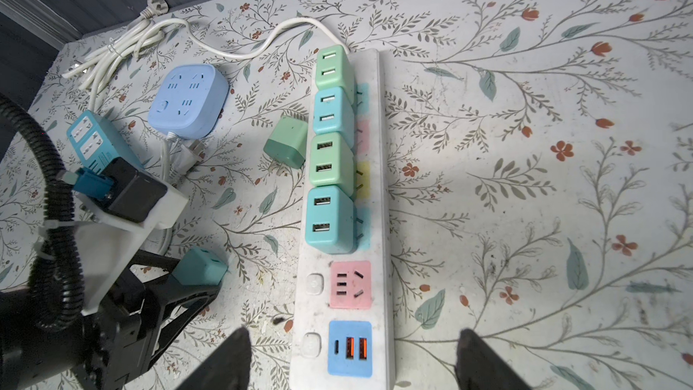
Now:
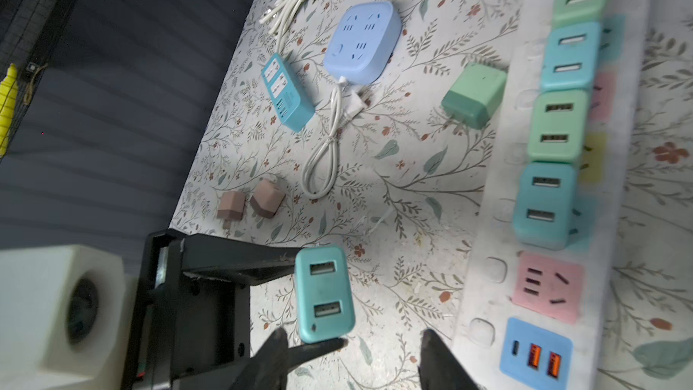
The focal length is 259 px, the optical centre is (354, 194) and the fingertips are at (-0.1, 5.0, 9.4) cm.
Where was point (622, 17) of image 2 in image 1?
[367, 84]
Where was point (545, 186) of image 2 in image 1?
[323, 204]
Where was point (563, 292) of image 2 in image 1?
[360, 285]
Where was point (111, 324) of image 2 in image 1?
out of view
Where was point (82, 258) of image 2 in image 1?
out of view
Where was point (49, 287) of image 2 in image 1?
out of view
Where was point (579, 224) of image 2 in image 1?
[363, 229]
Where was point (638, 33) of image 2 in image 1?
[376, 95]
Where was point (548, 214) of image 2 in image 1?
[326, 225]
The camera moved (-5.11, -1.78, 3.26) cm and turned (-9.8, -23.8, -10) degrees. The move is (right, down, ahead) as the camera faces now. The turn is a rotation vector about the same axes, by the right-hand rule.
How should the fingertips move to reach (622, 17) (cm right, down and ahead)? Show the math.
In image 1: (367, 84)
Lens distortion: small
With the camera's turn undone = (367, 84) rotated by (9.8, 23.8, 10) degrees = (522, 21)
Shift in x = 522 − 622 = -100 px
Pixels from centre = 522 − 354 = 168 px
Depth = (focal length × move right − pixels from centre × move ahead) / shift = (259 × (-5.11) − 168 × 3.26) / (-100) = (-1323.49 − 547.68) / (-100) = -1871.17 / (-100) = 18.7 cm
Right of the camera ≈ 19.5 cm
Down from the camera ≈ -12.0 cm
From the fingertips = (right, down, depth) − fingertips = (19.5, -12.0, 18.7) − (-0.1, 5.0, 9.4) = (19.6, -17.0, 9.3) cm
Is that point where the fingertips would close? no
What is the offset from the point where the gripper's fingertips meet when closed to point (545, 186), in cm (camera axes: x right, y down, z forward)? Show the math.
In image 1: (323, 204)
Lens distortion: small
With the camera's turn undone = (323, 204) rotated by (9.8, 23.8, 10) degrees = (436, 163)
Shift in x = 436 − 545 = -109 px
Pixels from centre = 436 − 354 = 82 px
Depth = (focal length × move right − pixels from centre × move ahead) / shift = (259 × (-5.11) − 82 × 3.26) / (-109) = (-1323.49 − 267.32) / (-109) = -1590.81 / (-109) = 14.6 cm
Right of the camera = (x − centre x) × depth / focal length = (545 − 354) × 14.6 / 259 = 10.8 cm
Down from the camera = (y − centre y) × depth / focal length = (186 − 194) × 14.6 / 259 = -0.5 cm
From the fingertips = (right, down, depth) − fingertips = (10.8, -0.5, 14.6) − (-0.1, 5.0, 9.4) = (10.9, -5.5, 5.2) cm
Is that point where the fingertips would close? no
